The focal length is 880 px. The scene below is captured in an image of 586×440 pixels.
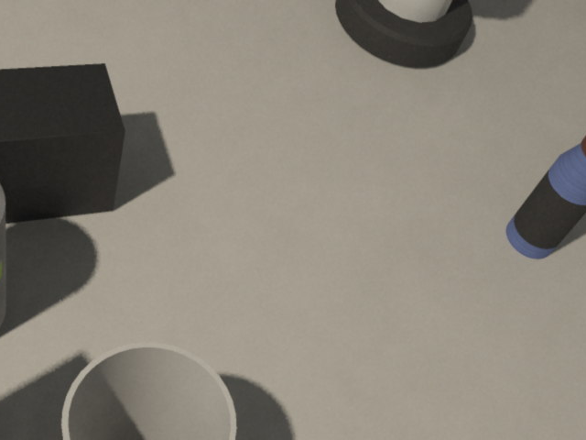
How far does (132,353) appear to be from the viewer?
1.517 ft

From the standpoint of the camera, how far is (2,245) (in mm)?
501

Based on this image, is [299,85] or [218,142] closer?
[218,142]

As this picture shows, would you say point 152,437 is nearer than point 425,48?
Yes

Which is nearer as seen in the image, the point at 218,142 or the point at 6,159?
the point at 6,159

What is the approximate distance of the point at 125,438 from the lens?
1.734ft

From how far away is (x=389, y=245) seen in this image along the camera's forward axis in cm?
69.3

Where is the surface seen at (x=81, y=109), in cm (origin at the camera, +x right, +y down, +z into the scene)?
(-13.8, -7.2, 57.7)

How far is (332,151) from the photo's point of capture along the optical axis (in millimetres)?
737

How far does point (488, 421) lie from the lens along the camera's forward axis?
2.041 feet

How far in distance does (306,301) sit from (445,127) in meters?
0.240

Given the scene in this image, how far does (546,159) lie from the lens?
79.8cm

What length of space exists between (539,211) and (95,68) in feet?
1.154

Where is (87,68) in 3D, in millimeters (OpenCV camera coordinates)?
(-140, -103, 599)

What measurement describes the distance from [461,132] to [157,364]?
1.375ft

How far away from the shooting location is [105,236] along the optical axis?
63.2cm

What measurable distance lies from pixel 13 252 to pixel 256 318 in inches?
6.86
